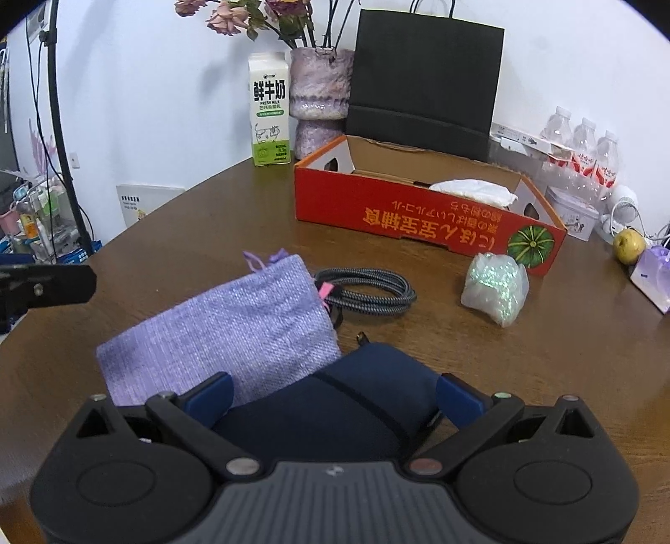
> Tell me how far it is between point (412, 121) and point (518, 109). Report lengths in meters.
0.240
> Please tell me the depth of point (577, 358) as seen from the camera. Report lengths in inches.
8.9
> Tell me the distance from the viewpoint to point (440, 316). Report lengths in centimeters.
26.2
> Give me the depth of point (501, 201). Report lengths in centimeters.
30.8
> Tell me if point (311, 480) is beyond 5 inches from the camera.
no
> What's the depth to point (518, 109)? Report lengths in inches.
17.7
